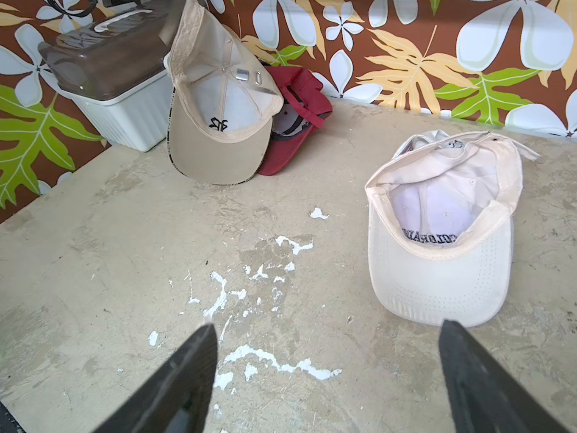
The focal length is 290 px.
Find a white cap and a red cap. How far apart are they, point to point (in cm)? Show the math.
White cap: pixel (445, 192), depth ~ 45.7 cm
Red cap: pixel (304, 112), depth ~ 57.6 cm
Gap in the image plane ~ 27.6 cm
Depth gap = 57.6 - 45.7 = 11.9 cm
Straight-line distance = sqrt(gap in the image plane**2 + depth gap**2) = sqrt(27.6**2 + 11.9**2) = 30.1 cm
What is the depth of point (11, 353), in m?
0.376
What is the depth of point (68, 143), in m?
0.654
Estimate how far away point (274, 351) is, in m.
0.345
